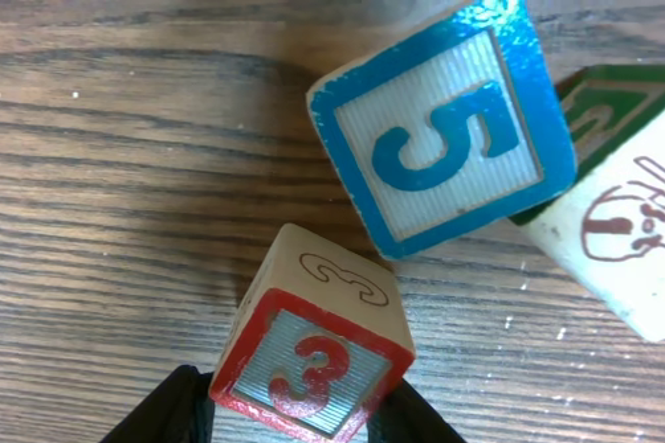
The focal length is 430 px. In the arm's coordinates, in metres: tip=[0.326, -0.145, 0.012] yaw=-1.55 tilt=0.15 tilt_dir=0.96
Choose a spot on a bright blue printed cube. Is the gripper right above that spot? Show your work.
Bright blue printed cube: at (439, 119)
Spot straight below the gripper: (270, 391)
Offset right in the image ~ 0.025 m
Offset up in the image ~ 0.059 m
Image right, in the arm's axes = (cos(yaw), sin(yaw)) = (cos(-1.55), sin(-1.55)) = (0.021, -1.000)
Image up, in the arm's axes = (-sin(yaw), cos(yaw)) = (1.000, 0.021)
Move = offset right * image right + offset up * image up = 0.025 * (0.021, -1.000) + 0.059 * (1.000, 0.021) = (0.060, -0.024) m
Target = tip + move = (0.326, -0.145) + (0.060, -0.024) = (0.386, -0.169) m
Distance to move = sqrt(0.060**2 + (-0.024)**2) = 0.065 m
Lined up (within 0.02 m)? 0.065 >= 0.02, so no
